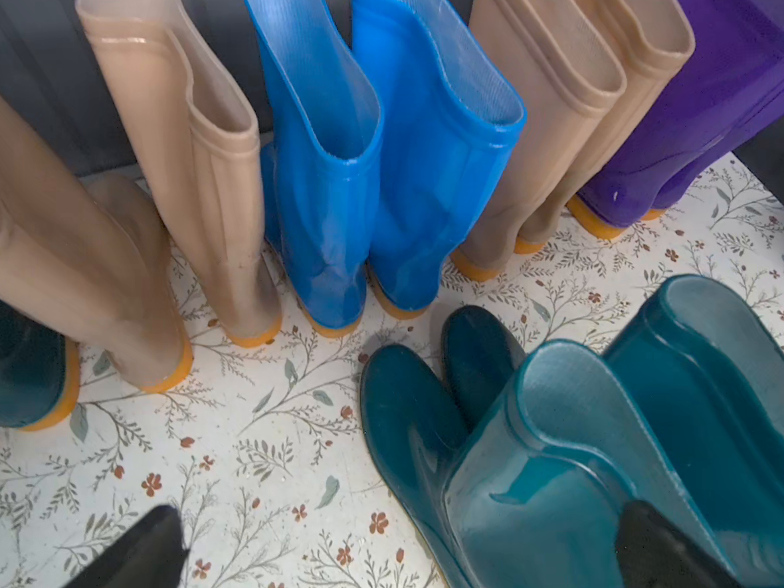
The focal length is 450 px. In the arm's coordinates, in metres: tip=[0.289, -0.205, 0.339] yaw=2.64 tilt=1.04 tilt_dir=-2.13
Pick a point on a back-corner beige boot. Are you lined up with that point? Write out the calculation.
Back-corner beige boot: at (155, 79)
Spot straight below the gripper: (359, 561)
Error right in the picture ≈ -0.146 m
Error up in the picture ≈ 0.238 m
Picture right, in the arm's axes = (cos(yaw), sin(yaw)) = (cos(2.64), sin(2.64)) = (-0.877, 0.481)
Picture up, in the arm's axes = (-sin(yaw), cos(yaw)) = (-0.481, -0.877)
Move = error right * picture right + error up * picture up = -0.146 * (-0.877, 0.481) + 0.238 * (-0.481, -0.877) = (0.014, -0.279) m
Target = tip + move = (0.289, -0.205) + (0.014, -0.279) = (0.303, -0.484) m
Distance to move = sqrt(0.014^2 + (-0.279)^2) = 0.279 m
Lined up (within 0.02 m)? 0.279 >= 0.02, so no
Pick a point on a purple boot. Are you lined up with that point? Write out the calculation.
Purple boot: at (757, 34)
Spot straight below the gripper: (359, 561)
Error right in the picture ≈ 0.276 m
Error up in the picture ≈ 0.309 m
Picture right, in the arm's axes = (cos(yaw), sin(yaw)) = (cos(2.64), sin(2.64)) = (-0.877, 0.481)
Picture up, in the arm's axes = (-sin(yaw), cos(yaw)) = (-0.481, -0.877)
Move = error right * picture right + error up * picture up = 0.276 * (-0.877, 0.481) + 0.309 * (-0.481, -0.877) = (-0.391, -0.138) m
Target = tip + move = (0.289, -0.205) + (-0.391, -0.138) = (-0.102, -0.343) m
Distance to move = sqrt((-0.391)^2 + (-0.138)^2) = 0.415 m
Lined up (within 0.02 m)? 0.415 >= 0.02, so no
